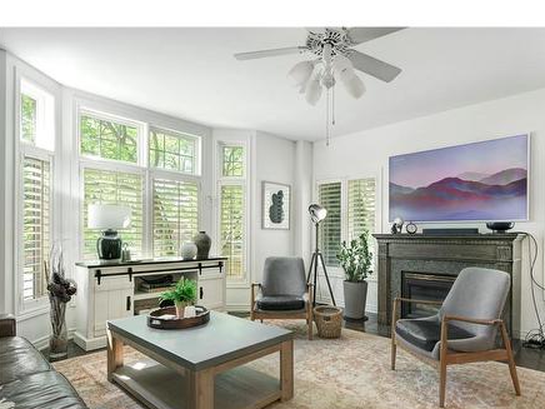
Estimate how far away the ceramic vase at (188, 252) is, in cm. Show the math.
Edges: (188, 241), (188, 260)
Real size ≈ 25.1 cm
Size in the image = 260 - 241 = 19 px
Focal length ≈ 330 px
Distance from the camera = focal length · real size / size in the image = 330 · 25.1 / 19 = 435.9 cm
